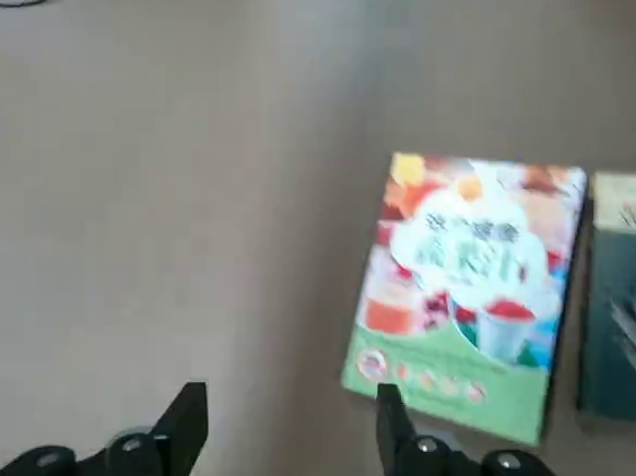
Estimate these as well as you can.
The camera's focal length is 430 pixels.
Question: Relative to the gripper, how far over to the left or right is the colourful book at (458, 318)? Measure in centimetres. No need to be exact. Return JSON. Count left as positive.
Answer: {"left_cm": -13}

